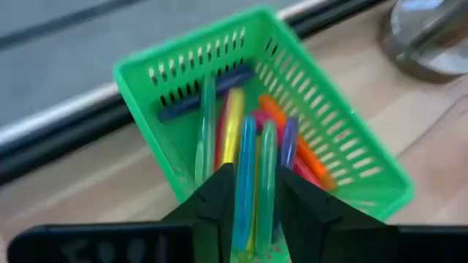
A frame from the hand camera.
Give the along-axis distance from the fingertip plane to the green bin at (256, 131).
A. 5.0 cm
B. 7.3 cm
A. 5.0 cm
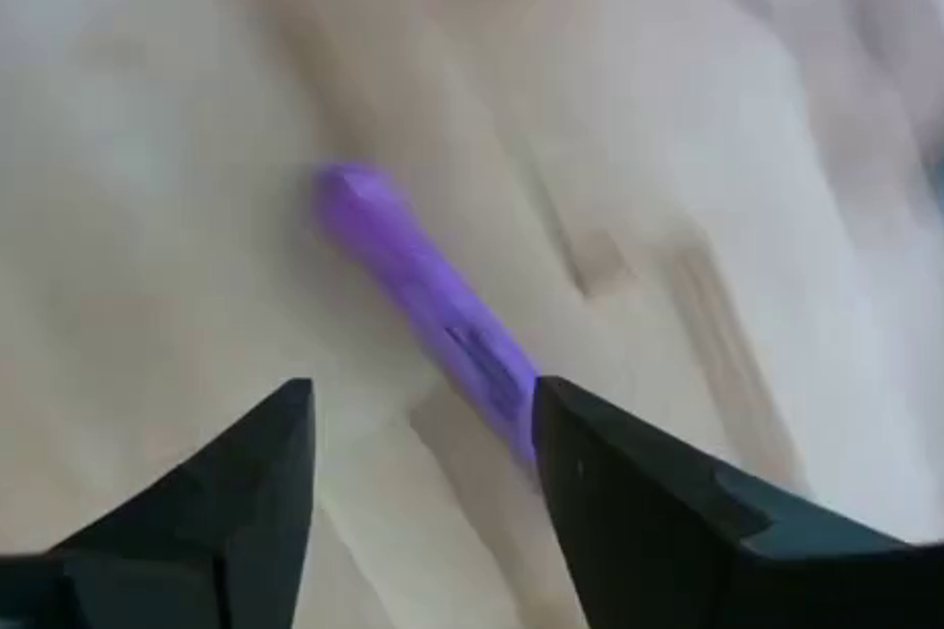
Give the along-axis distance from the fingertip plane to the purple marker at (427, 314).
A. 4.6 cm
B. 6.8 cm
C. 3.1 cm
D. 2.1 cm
B. 6.8 cm
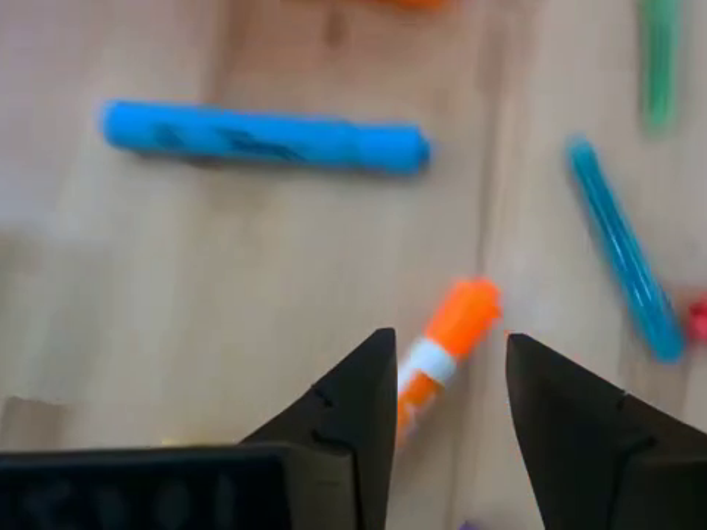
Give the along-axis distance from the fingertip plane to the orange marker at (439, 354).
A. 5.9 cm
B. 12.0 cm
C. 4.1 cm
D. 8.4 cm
C. 4.1 cm
